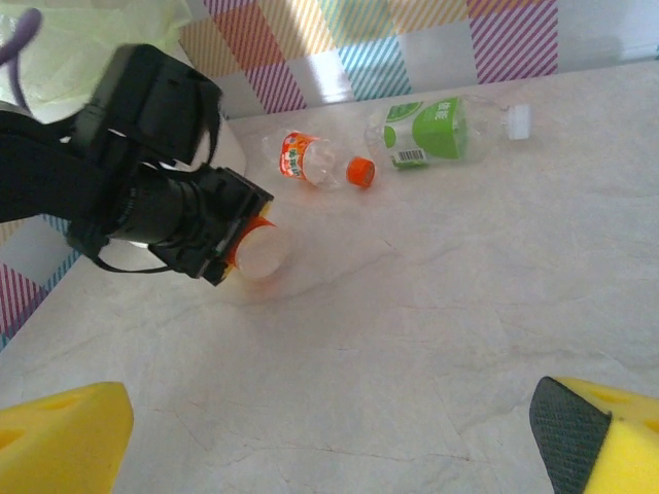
Q: If this photo were mirrored horizontally, on which side of the gripper would the bottle @ <451, 129> appear, left or right? Answer in JSON.
A: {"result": "left"}
Q: Is it false that the white cap @ <518, 122> sits right of the photo's centre? Answer in JSON.
A: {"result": "no"}
Q: To shove the bottle @ <451, 129> toward the middle of the image, which side of it do you press on, left or right? Answer in JSON.
A: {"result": "right"}
